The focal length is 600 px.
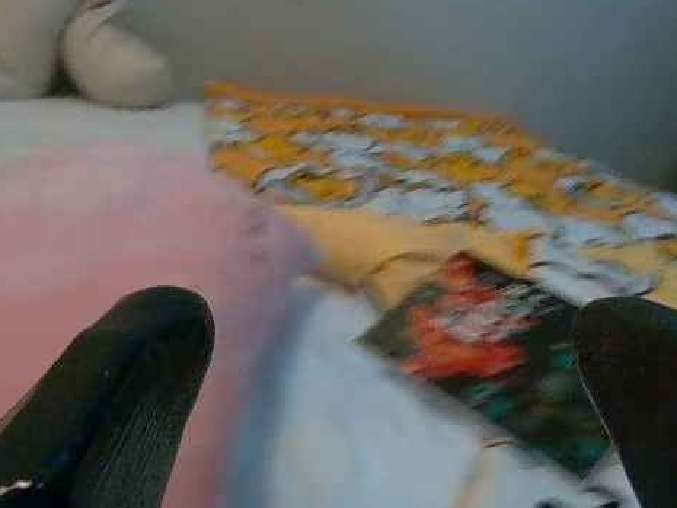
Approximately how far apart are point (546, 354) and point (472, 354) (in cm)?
5.4

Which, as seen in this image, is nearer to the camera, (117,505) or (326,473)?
(117,505)

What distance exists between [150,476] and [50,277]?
216 millimetres

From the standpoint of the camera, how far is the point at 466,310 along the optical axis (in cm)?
48.6

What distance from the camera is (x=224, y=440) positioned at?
0.877 ft

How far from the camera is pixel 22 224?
0.296 m

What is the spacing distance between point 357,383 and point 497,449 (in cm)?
10.8

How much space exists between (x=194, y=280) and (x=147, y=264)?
24mm

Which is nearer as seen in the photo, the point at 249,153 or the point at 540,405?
the point at 540,405

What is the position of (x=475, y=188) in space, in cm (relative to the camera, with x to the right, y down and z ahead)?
(21.3, -10.1, 92.3)

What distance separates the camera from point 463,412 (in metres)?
0.406

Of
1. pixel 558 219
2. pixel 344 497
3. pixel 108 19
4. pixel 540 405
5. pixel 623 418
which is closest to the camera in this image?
pixel 623 418

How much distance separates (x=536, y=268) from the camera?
0.539 meters

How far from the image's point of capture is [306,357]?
0.450m

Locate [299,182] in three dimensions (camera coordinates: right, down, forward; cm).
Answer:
(-5.4, -9.8, 83.2)

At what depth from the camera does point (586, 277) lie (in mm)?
525

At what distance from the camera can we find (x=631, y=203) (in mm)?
943

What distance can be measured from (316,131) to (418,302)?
0.698 meters

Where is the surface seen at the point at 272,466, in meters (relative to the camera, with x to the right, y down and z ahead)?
(-0.039, 0.126, 0.351)

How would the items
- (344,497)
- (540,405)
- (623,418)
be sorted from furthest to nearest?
(540,405) → (344,497) → (623,418)

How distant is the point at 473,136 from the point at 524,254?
0.793 meters

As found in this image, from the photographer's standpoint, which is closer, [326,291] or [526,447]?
[526,447]

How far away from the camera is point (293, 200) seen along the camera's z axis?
76.3cm
